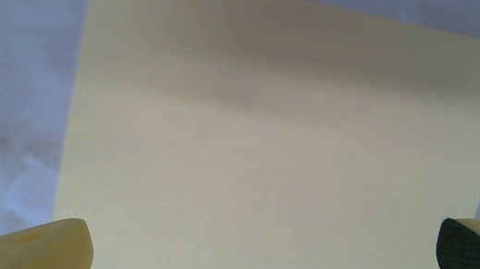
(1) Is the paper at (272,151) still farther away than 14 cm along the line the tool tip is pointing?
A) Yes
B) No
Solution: B
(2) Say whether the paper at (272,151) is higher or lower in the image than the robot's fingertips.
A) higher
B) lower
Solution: A
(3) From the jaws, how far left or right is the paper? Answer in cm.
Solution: Right by 0.3 cm.
